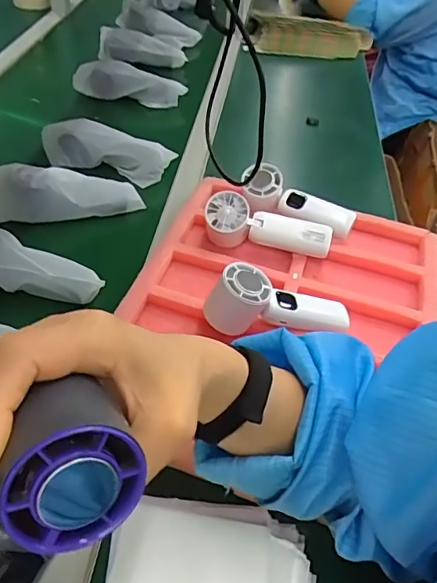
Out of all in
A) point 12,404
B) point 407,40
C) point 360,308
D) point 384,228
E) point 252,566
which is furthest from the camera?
point 407,40

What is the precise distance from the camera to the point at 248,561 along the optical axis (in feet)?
1.235

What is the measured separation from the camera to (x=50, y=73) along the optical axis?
128.7 cm

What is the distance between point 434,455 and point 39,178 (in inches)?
21.55

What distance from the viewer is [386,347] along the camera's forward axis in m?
0.566

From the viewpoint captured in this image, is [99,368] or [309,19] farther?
[309,19]

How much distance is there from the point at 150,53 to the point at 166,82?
166 mm

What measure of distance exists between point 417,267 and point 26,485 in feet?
1.841

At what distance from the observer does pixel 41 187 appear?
24.79 inches

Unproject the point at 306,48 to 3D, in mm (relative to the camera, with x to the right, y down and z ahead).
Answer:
(193, -539, 1152)

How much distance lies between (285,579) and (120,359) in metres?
0.267

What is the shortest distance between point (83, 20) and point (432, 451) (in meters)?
1.692

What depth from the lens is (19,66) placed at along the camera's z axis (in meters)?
1.241

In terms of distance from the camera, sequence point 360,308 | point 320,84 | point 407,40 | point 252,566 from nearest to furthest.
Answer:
point 252,566 < point 360,308 < point 320,84 < point 407,40

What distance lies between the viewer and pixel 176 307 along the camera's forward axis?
0.551 meters

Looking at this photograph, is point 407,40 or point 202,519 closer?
point 202,519

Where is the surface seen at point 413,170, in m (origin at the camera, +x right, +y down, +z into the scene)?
(0.516, -0.318, 1.373)

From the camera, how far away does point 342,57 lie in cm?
120.4

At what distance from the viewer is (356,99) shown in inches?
43.64

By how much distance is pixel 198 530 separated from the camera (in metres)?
0.384

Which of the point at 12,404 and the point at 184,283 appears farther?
the point at 184,283

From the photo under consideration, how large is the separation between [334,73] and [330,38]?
0.088 meters

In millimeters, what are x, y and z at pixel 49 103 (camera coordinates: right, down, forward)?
(-440, -487, 1309)
